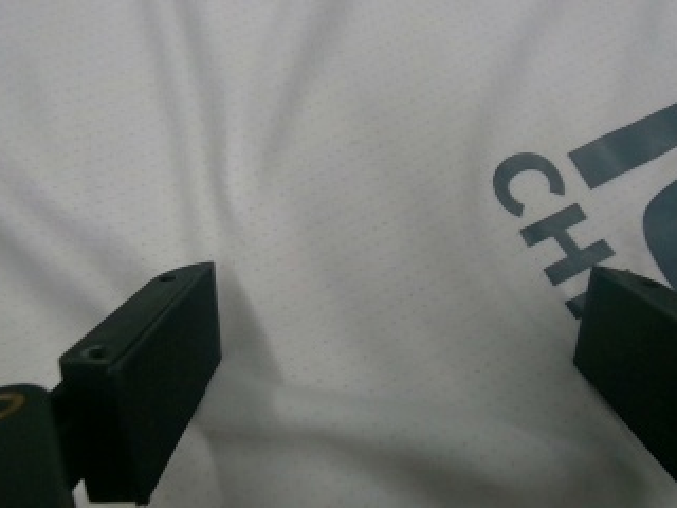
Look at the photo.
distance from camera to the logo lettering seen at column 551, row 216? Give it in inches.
It's roughly 5.7 in from the lens.
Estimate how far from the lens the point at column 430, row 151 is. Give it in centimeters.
Maybe 15.3 cm.
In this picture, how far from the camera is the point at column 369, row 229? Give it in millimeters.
147 mm, roughly.
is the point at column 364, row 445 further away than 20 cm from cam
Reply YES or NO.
NO
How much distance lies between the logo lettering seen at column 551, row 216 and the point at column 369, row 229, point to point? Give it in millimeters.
58 mm or so.
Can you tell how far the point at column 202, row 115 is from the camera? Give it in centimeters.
Close to 15.6 cm.
